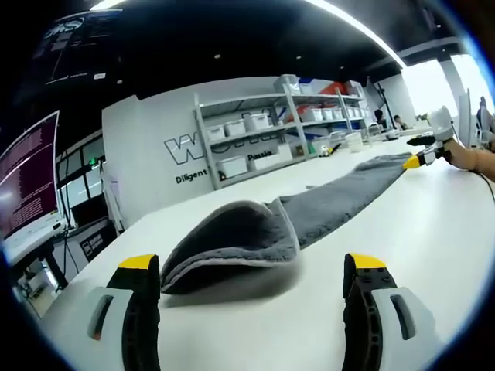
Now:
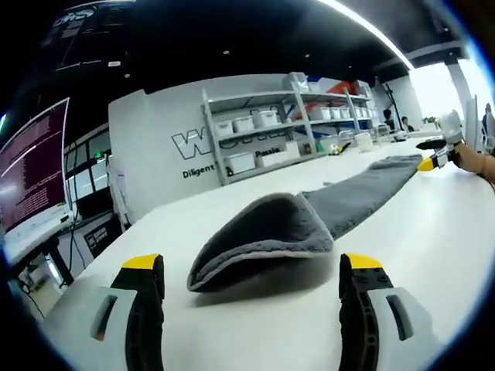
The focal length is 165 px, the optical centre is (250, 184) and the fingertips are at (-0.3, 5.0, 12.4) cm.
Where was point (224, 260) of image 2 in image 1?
[187, 265]
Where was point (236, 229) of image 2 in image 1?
[202, 236]
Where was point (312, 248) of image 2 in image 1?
[269, 257]
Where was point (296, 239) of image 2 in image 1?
[261, 247]
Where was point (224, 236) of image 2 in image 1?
[191, 242]
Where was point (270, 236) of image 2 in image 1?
[233, 243]
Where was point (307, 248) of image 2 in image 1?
[263, 257]
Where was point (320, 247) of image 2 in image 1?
[278, 256]
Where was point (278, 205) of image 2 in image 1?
[240, 214]
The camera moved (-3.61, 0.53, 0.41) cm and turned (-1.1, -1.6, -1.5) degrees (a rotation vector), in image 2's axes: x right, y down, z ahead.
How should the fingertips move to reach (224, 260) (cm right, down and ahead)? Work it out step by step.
Same point in image 1: (187, 265)
Lens distortion: too large to triangulate
Depth by eye ≈ 13.8 cm
Right of the camera ≈ -2.4 cm
Down from the camera ≈ 7.0 cm
Offset = (right, down, depth) − fingertips = (-2.4, 7.0, 13.8) − (-0.3, 5.0, 12.4) = (-2.1, 2.0, 1.4) cm
Between the fingers? no
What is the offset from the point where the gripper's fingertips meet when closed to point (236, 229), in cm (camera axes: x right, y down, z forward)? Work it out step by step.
Same point in image 1: (202, 236)
Lens distortion: too large to triangulate
Depth by eye ≈ 16.5 cm
Right of the camera ≈ -1.5 cm
Down from the camera ≈ 4.7 cm
Offset = (right, down, depth) − fingertips = (-1.5, 4.7, 16.5) − (-0.3, 5.0, 12.4) = (-1.2, -0.3, 4.1) cm
Between the fingers? no
